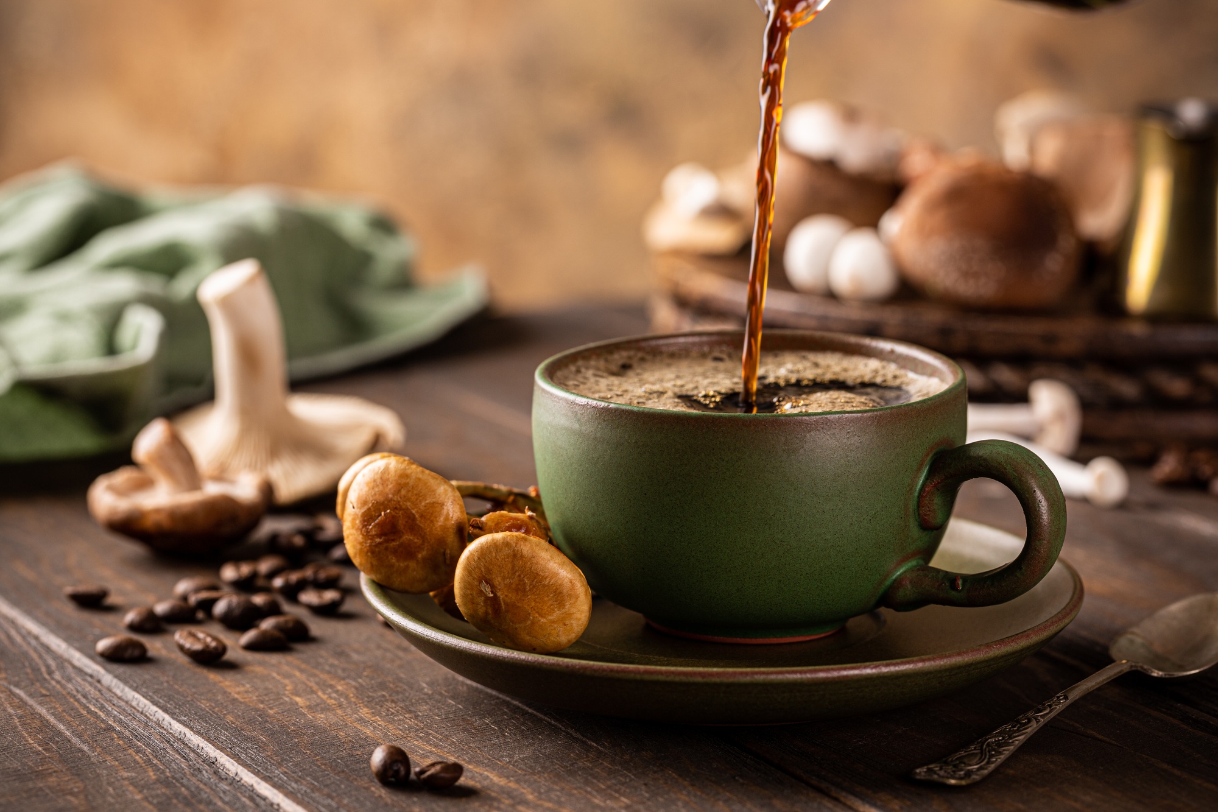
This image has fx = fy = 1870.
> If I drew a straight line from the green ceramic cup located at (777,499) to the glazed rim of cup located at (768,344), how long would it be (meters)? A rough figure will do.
0.07 m
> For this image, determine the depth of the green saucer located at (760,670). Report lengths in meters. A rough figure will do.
0.36 m
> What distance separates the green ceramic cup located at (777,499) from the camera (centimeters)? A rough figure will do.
38 cm
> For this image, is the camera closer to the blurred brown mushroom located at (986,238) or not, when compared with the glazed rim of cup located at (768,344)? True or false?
false
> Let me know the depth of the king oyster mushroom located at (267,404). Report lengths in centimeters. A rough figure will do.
56 cm
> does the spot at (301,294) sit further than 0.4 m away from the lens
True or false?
true
